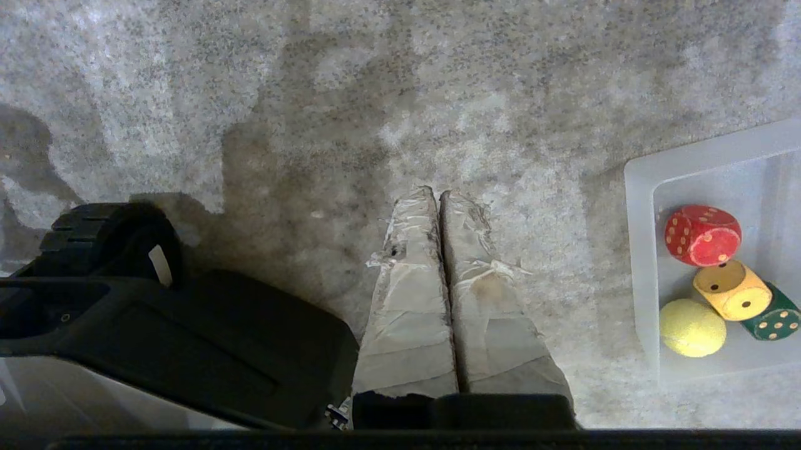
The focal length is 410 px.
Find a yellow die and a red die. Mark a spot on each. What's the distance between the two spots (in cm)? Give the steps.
Yellow die: at (731, 290), depth ~ 41.9 cm
Red die: at (701, 235), depth ~ 40.4 cm
Gap in the image plane ~ 7.2 cm
Depth gap = 41.9 - 40.4 = 1.5 cm
Total distance = sqrt(gap in the image plane**2 + depth gap**2) = sqrt(7.2**2 + 1.5**2) = 7.4 cm
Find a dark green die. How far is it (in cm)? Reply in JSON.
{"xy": [773, 318], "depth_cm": 43.1}
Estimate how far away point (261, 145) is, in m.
0.422
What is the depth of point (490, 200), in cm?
43.8
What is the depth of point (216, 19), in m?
0.367
